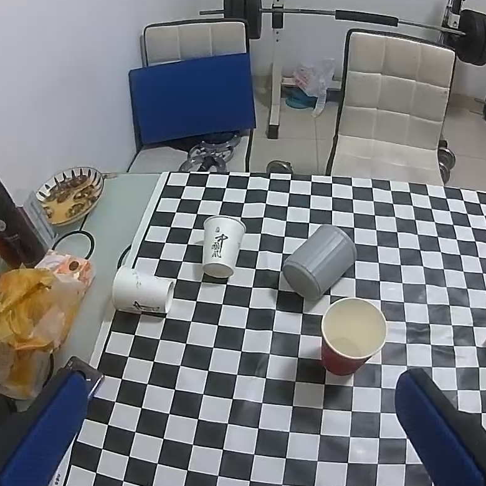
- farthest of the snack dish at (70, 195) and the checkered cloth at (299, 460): snack dish
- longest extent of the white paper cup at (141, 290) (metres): 0.10
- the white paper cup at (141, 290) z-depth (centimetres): 58
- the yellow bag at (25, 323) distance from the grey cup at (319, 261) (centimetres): 43
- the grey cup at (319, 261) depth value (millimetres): 574
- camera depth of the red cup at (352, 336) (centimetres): 48
